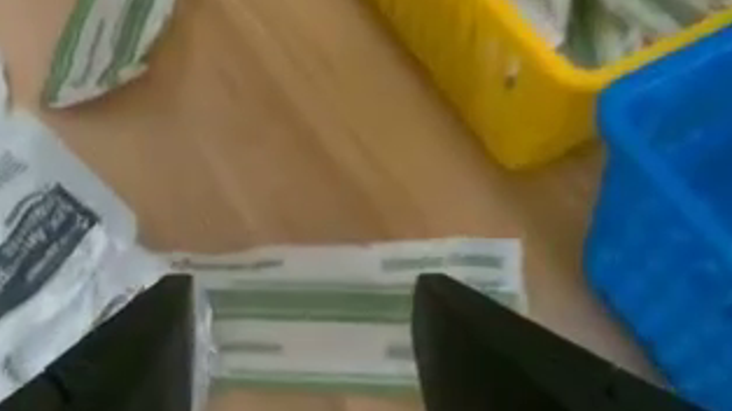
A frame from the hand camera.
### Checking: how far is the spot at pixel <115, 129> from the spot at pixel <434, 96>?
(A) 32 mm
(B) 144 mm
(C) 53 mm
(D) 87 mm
D

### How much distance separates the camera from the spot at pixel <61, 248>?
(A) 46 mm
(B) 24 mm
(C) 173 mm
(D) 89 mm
C

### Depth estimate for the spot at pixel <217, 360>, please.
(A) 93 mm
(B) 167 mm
B

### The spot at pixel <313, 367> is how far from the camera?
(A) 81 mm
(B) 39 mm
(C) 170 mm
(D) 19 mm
C

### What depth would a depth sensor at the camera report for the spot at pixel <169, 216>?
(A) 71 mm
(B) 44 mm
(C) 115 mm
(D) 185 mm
D

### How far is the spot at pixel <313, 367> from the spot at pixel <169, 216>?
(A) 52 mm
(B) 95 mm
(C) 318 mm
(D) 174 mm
A

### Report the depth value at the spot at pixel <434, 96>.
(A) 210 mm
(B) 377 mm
A

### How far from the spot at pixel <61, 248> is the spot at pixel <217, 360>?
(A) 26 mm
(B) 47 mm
B

